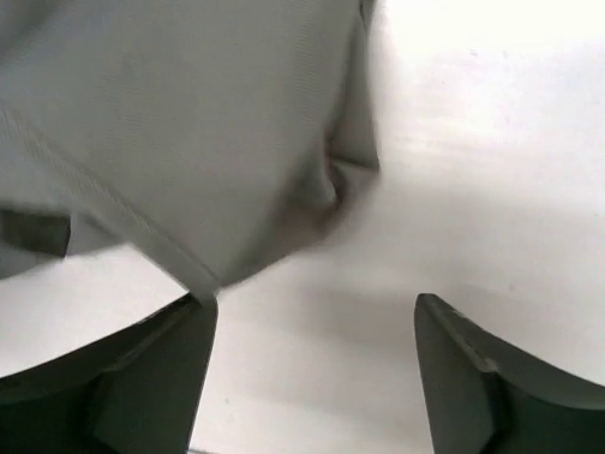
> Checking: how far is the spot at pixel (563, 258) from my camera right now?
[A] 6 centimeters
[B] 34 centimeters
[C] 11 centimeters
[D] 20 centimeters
[D]
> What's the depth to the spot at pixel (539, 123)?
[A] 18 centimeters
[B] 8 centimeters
[A]
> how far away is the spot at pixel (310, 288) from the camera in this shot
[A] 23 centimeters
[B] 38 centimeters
[A]
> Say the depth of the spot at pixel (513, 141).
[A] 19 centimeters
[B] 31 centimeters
[A]
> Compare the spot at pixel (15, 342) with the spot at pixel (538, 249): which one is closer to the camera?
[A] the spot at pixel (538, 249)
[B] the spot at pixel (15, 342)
[A]
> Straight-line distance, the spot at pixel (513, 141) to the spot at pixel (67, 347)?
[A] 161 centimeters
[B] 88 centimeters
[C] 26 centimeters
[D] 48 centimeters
[C]
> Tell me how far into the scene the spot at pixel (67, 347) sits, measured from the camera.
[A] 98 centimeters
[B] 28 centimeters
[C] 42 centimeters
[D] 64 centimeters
[B]
